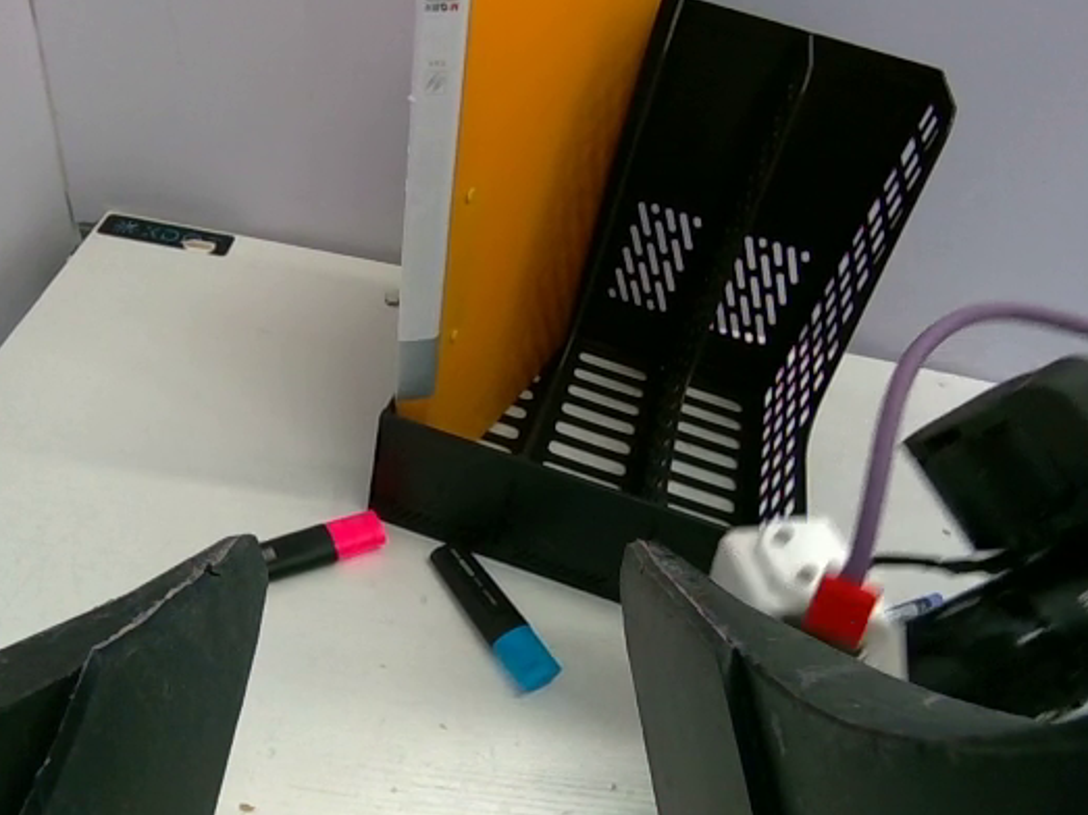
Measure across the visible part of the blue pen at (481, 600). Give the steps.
Actual size ≈ 10.4 cm
Opposite edges: (442, 548), (545, 684)
Size in pixels = √((545 − 442)² + (684 − 548)²) = 171 px
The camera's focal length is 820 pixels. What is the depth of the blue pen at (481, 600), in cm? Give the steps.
Distance from the camera = focal length × actual size ÷ size in pixels = 820 × 10.4 ÷ 171 = 49.9 cm
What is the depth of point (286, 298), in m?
0.67
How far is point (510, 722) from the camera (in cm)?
44.3
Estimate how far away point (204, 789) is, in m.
0.12
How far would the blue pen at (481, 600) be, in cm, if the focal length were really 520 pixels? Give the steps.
Distance from the camera = focal length × actual size ÷ size in pixels = 520 × 10.4 ÷ 171 = 31.6 cm
